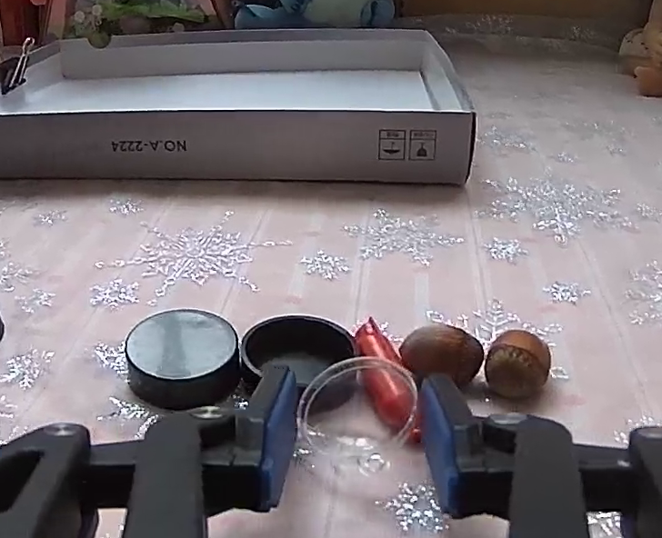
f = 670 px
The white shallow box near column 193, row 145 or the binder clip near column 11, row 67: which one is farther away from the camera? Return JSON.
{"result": "binder clip"}
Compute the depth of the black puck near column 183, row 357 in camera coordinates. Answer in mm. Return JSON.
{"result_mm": 185}
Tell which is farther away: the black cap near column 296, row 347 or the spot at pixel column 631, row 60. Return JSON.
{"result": "spot at pixel column 631, row 60"}
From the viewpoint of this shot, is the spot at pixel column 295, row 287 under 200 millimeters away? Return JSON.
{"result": false}
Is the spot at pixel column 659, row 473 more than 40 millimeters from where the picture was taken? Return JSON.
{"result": true}
